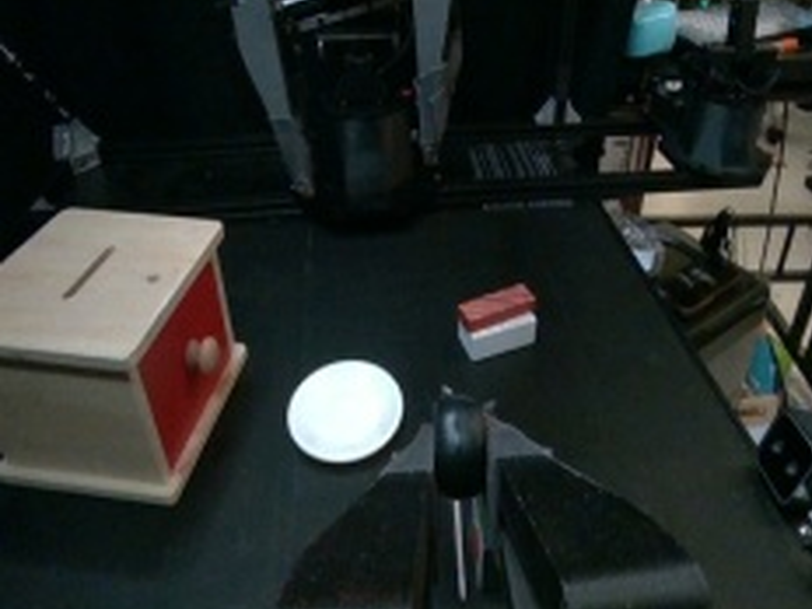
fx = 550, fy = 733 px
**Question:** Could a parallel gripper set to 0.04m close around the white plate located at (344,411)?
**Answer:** no

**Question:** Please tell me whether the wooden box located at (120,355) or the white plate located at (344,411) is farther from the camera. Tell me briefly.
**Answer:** The white plate sits farther back.

